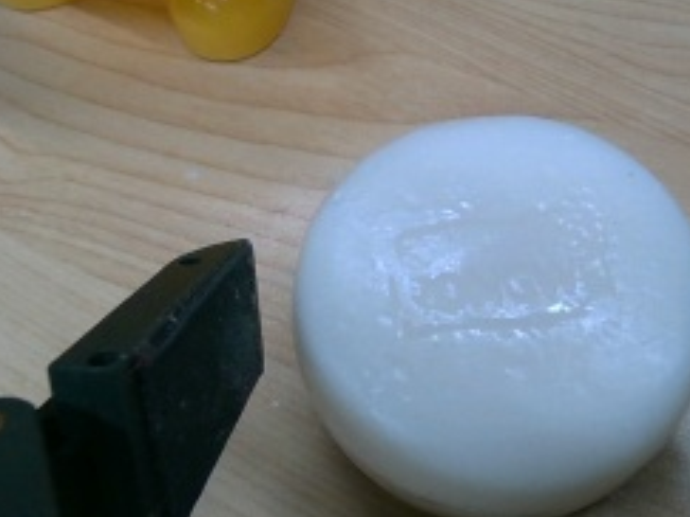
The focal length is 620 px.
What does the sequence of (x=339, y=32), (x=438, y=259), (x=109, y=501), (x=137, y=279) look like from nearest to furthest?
1. (x=109, y=501)
2. (x=438, y=259)
3. (x=137, y=279)
4. (x=339, y=32)

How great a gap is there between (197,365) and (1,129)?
0.118m

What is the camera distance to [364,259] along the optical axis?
3.64 inches

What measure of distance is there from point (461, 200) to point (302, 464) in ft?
0.189

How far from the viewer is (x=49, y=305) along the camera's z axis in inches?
5.52

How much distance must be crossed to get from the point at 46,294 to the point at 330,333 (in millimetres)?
79

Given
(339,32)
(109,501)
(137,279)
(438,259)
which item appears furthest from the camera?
(339,32)

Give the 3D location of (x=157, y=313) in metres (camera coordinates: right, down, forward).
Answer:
(-0.021, 0.006, 0.076)

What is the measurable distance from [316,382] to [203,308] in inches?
0.81

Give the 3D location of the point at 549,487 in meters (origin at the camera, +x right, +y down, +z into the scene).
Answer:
(0.028, 0.031, 0.080)

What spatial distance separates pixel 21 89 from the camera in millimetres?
172

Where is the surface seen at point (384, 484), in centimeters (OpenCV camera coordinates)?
(0.6, 3.3, 9.2)

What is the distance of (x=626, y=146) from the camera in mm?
139

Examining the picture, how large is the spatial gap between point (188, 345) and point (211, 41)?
110mm

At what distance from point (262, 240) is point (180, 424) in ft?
0.231

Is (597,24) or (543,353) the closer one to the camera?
(543,353)

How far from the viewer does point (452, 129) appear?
0.338ft

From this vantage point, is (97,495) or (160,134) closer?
(97,495)

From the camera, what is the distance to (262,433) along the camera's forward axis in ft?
0.395

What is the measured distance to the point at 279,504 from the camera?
0.114m

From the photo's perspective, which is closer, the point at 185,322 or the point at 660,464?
the point at 185,322

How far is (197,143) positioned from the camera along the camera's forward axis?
6.13 inches

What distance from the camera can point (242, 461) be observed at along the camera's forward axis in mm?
118
